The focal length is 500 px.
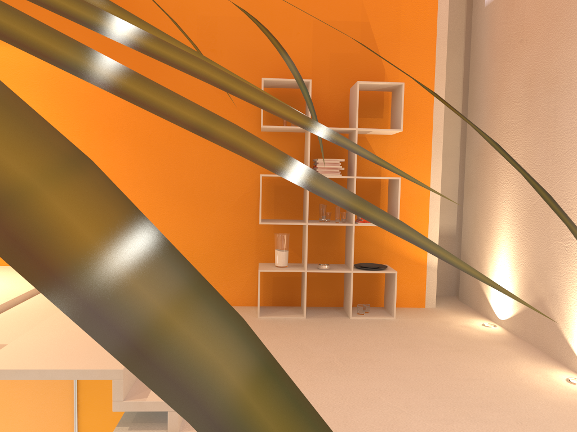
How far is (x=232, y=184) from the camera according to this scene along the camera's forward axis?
4522 mm

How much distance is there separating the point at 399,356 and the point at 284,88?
8.06 feet

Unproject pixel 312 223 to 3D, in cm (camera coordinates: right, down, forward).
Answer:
(20, 6, 422)

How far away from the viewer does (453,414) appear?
100 inches

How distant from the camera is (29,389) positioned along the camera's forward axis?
12.0ft

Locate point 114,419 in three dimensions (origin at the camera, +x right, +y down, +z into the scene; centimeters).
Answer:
(-161, 188, 462)

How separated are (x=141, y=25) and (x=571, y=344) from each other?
3591mm

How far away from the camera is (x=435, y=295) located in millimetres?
4698

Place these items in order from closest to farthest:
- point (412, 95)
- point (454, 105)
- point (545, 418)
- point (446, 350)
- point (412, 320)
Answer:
point (545, 418) → point (446, 350) → point (412, 320) → point (412, 95) → point (454, 105)

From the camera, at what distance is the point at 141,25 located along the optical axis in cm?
31

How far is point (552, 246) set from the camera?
3.43m

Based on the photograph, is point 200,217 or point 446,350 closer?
point 446,350

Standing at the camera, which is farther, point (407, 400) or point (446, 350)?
point (446, 350)

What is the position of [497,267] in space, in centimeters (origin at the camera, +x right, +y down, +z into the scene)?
(176, 44, 422)

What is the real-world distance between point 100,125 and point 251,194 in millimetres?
1471

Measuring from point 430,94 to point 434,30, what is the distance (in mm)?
573

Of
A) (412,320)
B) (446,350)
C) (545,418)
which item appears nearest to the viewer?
(545,418)

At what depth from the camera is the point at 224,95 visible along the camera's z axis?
4.46 m

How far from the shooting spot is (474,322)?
167 inches

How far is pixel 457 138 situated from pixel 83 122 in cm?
361

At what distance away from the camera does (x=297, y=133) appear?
178 inches

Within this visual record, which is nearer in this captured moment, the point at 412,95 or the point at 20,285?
the point at 20,285

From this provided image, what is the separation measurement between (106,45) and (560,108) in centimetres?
365
